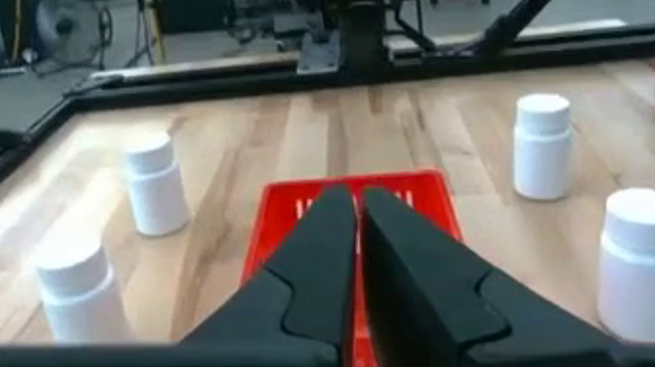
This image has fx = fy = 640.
- What's the horizontal offset of the bottle at (642, 264) from the tool tip in this view?
- 13.3 cm right.
- How far apart sideways are the gripper tips and the cap at (648, 213), and in what direction?
- 13.7 cm right.
- Estimate the camera's range to the cap at (648, 213).
- 26.6 cm.
- To point my fingers straight at the cap at (648, 213), up or down in my image?
- Down.
